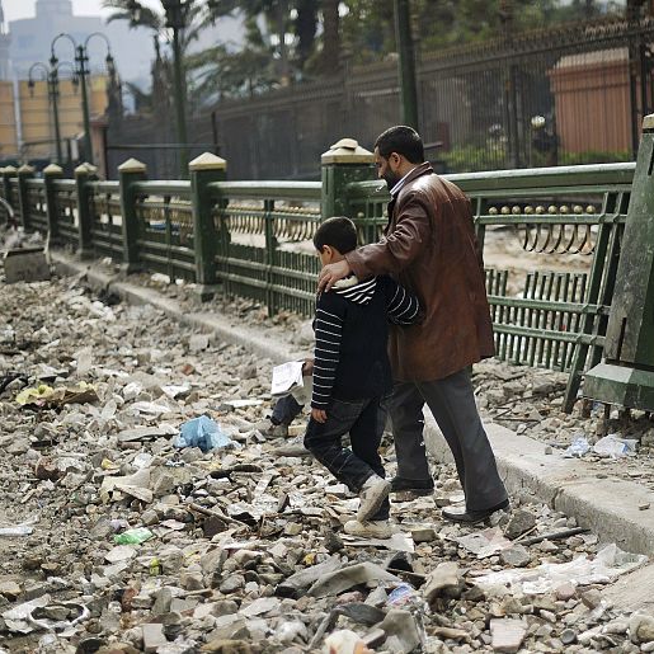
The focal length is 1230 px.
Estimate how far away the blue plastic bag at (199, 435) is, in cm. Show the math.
Endpoints: (177, 435), (231, 443)
Real size: about 31.5 cm
Size in the image = sqrt((231 - 177)^2 + (443 - 435)^2) = 55 px
Distance from the camera = focal length * real size / size in the image = 1230 * 31.5 / 55 = 704.5 cm
